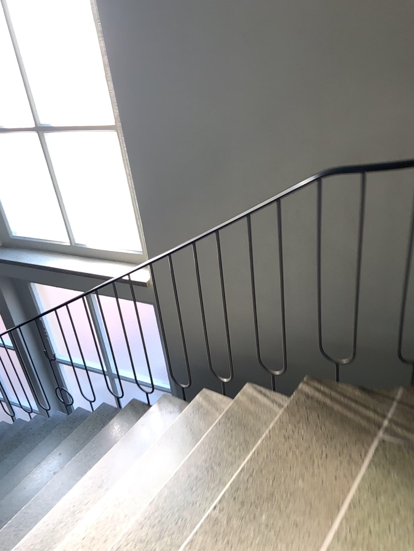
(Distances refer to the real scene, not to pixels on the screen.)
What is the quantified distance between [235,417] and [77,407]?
211cm

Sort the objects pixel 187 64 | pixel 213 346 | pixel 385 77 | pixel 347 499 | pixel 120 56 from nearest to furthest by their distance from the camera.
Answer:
pixel 347 499 → pixel 385 77 → pixel 187 64 → pixel 120 56 → pixel 213 346

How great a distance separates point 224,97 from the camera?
204 cm

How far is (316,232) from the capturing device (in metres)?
2.15

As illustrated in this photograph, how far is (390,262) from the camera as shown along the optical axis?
2.07m

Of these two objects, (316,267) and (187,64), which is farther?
(316,267)

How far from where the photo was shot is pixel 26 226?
11.6ft

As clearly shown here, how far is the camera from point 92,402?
11.8ft

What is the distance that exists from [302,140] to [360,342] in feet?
3.49

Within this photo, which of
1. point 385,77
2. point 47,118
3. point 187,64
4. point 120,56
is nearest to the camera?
point 385,77

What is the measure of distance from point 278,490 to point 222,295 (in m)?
1.26

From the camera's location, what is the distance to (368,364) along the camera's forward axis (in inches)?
94.0

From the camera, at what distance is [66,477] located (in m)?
2.49

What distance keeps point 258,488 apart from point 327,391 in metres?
0.52

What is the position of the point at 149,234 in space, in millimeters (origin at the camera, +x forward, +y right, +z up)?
(2645, -340, 227)

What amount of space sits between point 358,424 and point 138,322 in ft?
5.13

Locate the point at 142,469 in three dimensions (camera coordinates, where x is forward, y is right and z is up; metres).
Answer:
(2.08, -0.30, -0.89)

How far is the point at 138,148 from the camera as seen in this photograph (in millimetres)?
2385

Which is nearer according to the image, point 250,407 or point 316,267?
point 250,407

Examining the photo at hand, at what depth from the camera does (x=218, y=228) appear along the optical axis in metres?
2.40

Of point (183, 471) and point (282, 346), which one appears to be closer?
point (183, 471)

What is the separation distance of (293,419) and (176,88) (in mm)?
1542

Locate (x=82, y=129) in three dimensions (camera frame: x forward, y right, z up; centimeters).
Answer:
(281, -77, 89)
